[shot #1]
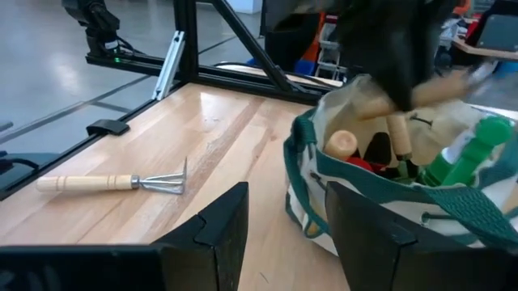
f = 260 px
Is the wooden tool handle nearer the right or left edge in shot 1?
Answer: left
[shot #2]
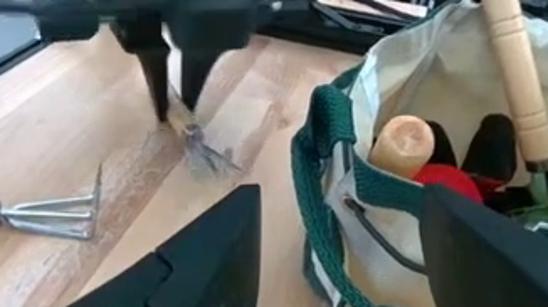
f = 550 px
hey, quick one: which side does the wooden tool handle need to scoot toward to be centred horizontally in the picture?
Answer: left
